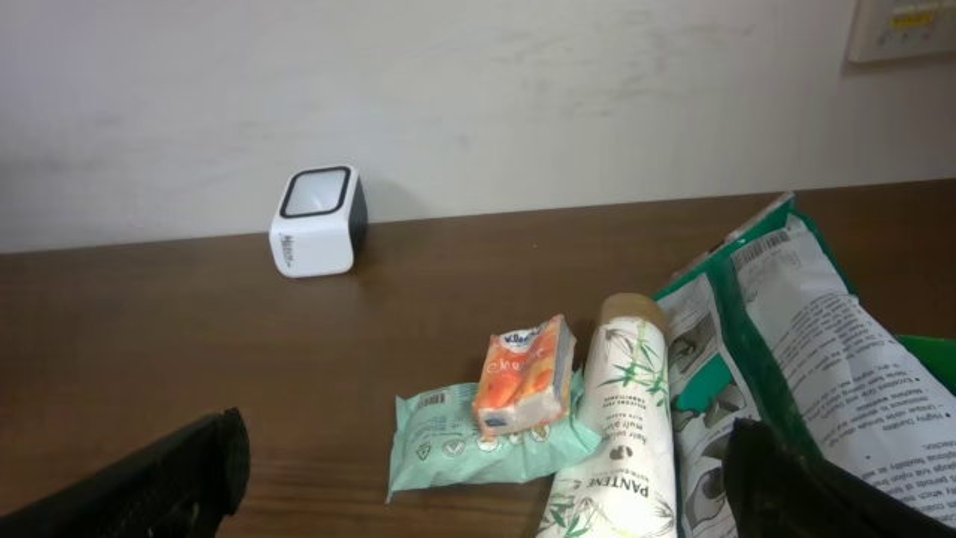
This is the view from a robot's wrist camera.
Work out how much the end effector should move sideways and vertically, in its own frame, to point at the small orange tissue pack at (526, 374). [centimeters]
right 2.8 and down 9.3
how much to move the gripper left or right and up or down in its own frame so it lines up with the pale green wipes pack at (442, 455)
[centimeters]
left 1.8 and down 13.2
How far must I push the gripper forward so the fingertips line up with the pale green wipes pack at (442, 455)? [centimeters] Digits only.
12.7
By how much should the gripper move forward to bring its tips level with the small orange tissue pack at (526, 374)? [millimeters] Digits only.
146
